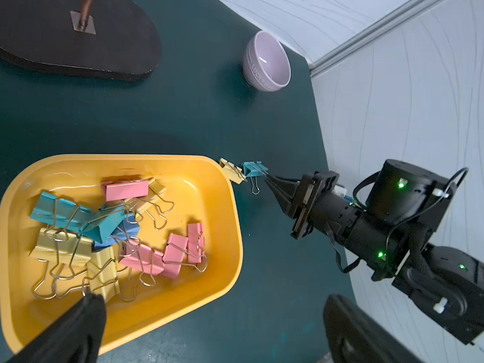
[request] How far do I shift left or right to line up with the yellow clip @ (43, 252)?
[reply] 0.162 metres to the left
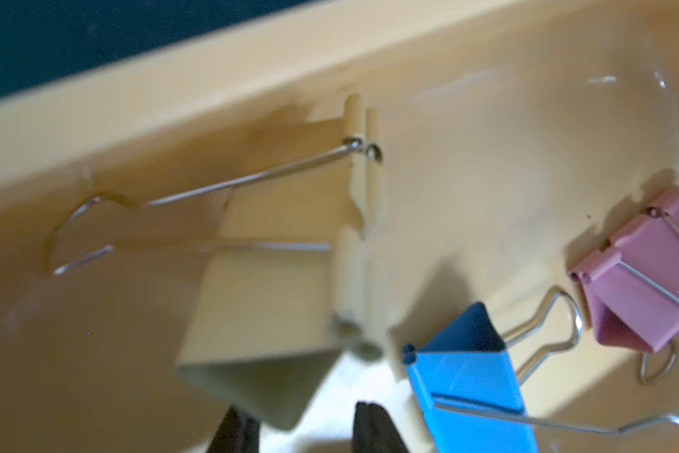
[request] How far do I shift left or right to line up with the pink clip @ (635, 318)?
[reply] 0.096 metres to the right
